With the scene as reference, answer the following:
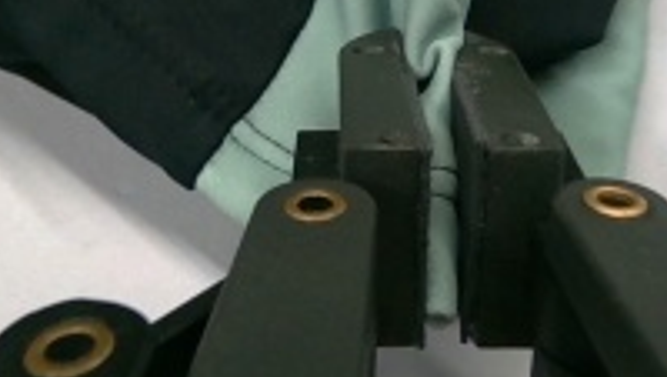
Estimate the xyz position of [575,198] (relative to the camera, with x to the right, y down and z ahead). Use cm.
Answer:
(2.5, 0.1, 7.5)

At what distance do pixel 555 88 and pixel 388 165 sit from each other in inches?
1.78

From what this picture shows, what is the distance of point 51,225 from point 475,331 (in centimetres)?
7.8

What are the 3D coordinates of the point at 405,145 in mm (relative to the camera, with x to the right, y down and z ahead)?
(8, -5, 80)

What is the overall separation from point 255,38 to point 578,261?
0.242 feet

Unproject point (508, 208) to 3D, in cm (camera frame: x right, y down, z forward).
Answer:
(2.0, 0.2, 8.1)

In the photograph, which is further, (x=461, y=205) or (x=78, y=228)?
(x=78, y=228)

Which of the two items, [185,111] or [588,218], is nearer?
[588,218]

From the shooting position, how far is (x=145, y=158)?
12.1cm

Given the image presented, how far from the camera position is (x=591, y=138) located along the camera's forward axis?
10.1 centimetres

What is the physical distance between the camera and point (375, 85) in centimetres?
9.3

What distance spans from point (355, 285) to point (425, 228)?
20 millimetres

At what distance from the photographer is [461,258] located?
8.8cm

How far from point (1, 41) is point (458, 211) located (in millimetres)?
95

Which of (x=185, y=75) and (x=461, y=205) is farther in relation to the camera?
(x=185, y=75)

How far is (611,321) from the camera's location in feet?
0.21

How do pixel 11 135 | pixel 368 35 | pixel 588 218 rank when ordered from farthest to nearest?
pixel 11 135 → pixel 368 35 → pixel 588 218

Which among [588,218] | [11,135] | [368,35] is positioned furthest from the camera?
[11,135]

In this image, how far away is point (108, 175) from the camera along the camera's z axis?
12.8 centimetres

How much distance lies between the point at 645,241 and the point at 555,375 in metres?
0.02

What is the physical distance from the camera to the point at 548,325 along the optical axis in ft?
0.26

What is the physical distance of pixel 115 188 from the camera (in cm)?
12.8

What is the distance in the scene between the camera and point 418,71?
0.331 feet
